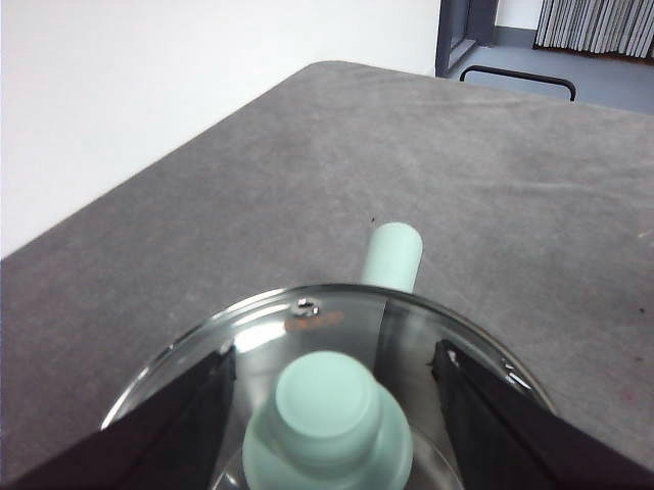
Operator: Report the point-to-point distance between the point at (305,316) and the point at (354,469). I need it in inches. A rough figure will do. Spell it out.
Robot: Four inches.
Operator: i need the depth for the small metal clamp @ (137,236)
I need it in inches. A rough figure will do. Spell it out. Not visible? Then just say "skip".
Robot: skip
